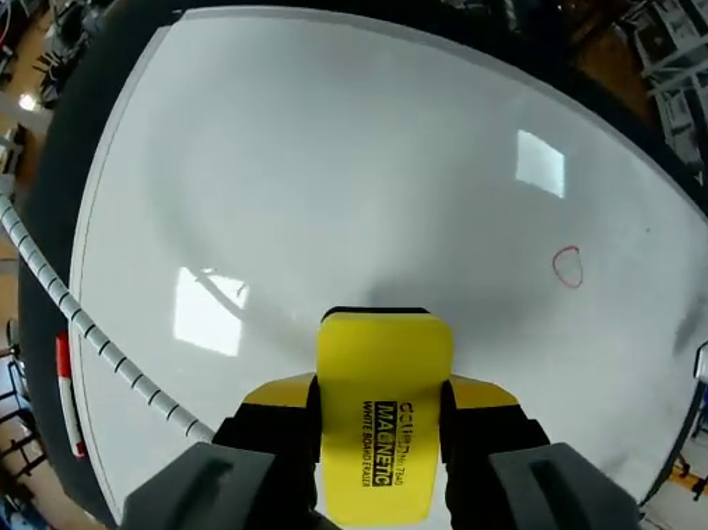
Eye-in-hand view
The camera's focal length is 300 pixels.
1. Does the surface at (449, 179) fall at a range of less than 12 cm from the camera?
no
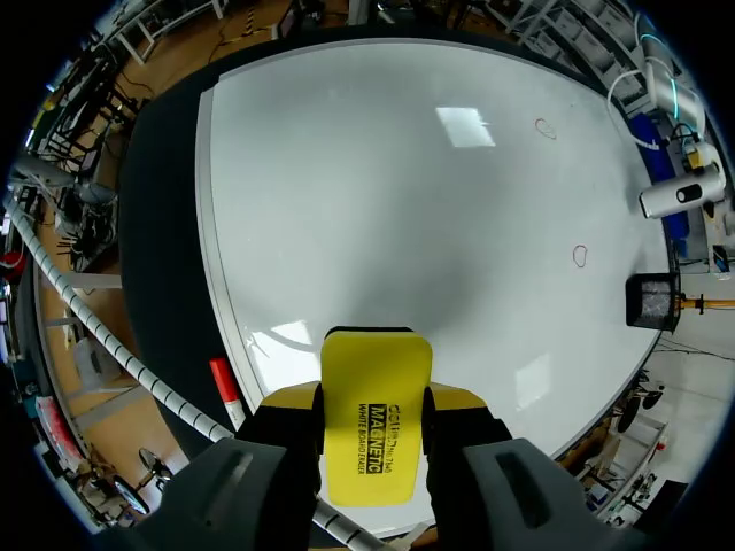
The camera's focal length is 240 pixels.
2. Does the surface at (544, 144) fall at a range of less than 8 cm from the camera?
no
